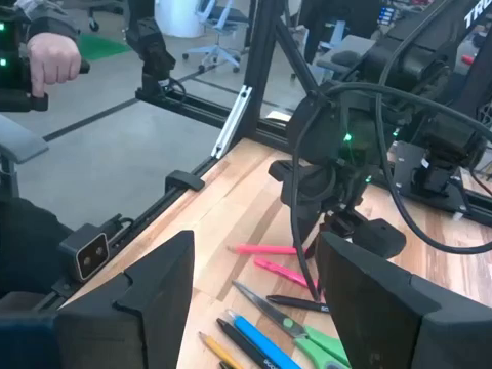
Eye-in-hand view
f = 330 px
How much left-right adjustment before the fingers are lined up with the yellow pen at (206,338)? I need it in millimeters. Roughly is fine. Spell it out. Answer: left twenty-nine millimetres
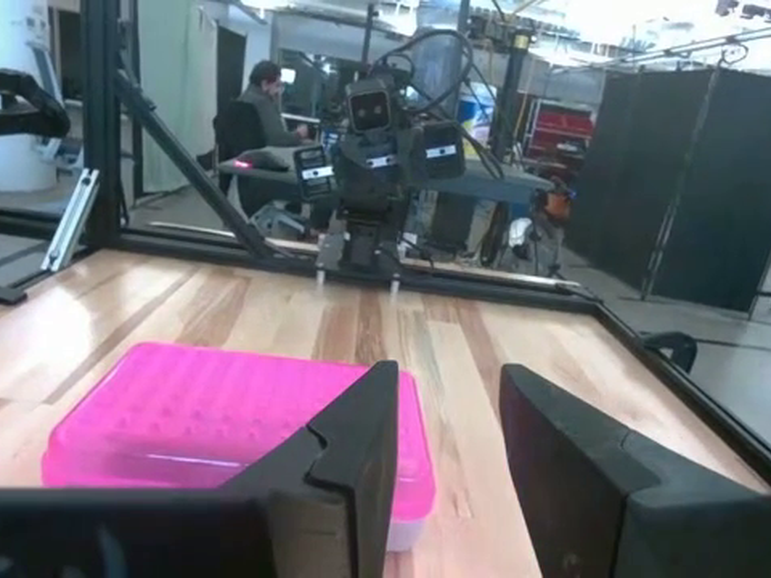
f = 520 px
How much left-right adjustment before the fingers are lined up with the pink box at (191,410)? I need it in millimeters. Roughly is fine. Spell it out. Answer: left one hundred thirty-two millimetres
